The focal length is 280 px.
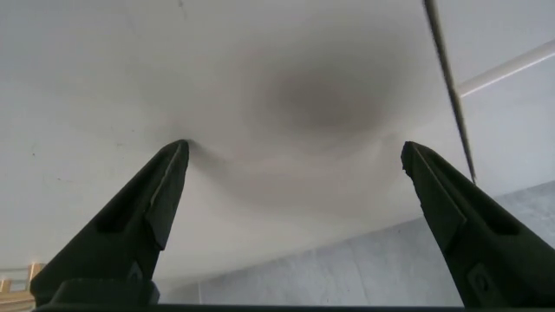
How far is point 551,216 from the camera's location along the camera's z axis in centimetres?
46.3

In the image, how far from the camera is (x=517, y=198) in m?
0.495

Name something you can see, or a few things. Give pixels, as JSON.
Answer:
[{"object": "plain cabinet door", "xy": [286, 78]}]

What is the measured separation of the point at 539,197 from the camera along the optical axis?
1.568 ft

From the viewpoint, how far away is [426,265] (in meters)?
0.556

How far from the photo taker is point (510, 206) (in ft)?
1.636

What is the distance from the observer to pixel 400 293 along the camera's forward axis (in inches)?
22.56

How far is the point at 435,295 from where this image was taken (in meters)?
0.535
